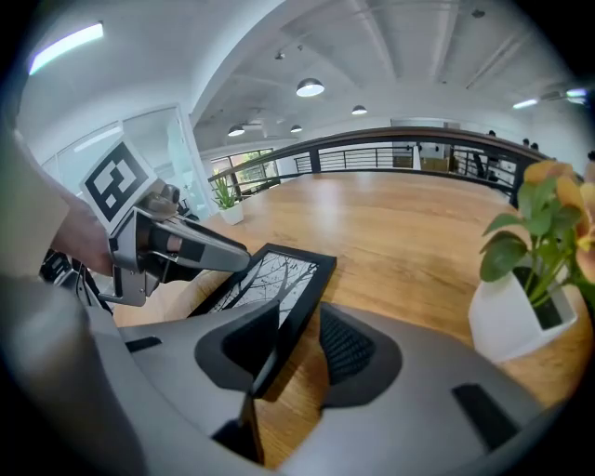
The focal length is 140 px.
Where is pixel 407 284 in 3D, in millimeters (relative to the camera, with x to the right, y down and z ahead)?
(114, 52, 121)

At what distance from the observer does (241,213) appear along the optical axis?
1.177 feet

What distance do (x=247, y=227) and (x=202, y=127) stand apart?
16.456 ft

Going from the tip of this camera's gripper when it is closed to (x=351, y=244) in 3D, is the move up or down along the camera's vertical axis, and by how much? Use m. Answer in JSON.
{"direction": "up", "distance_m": 0.039}

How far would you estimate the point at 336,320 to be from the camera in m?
0.08

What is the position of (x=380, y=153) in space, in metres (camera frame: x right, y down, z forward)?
(3.117, -3.081, 4.482)

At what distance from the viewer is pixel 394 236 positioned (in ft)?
0.62

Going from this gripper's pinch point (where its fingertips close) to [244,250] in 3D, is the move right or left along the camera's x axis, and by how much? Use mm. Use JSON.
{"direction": "left", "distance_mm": 57}

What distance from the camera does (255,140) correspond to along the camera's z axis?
15.052ft

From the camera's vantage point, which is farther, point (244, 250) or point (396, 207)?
point (396, 207)

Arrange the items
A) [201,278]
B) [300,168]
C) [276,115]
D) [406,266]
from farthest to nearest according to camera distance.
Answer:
[300,168]
[276,115]
[201,278]
[406,266]

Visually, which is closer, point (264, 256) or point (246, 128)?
point (264, 256)

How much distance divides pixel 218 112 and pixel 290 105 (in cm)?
255.3

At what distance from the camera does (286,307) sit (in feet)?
0.42

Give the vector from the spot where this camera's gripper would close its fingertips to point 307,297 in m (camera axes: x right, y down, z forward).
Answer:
(0.015, 0.011, 0.028)

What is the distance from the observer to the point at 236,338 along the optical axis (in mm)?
61

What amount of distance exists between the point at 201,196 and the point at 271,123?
4216mm

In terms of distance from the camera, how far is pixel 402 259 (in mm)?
149

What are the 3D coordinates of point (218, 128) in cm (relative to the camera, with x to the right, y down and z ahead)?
(-252.1, -333.5, 344.4)

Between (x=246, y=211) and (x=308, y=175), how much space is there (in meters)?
0.55

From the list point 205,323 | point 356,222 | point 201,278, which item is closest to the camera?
point 205,323

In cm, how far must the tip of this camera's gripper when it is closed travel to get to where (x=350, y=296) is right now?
6.3

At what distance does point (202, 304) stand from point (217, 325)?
110 mm

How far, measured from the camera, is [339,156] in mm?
5365

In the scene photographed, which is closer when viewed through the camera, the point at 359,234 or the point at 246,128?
the point at 359,234

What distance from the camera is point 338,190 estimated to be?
0.43 meters

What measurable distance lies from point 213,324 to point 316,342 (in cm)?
8.1
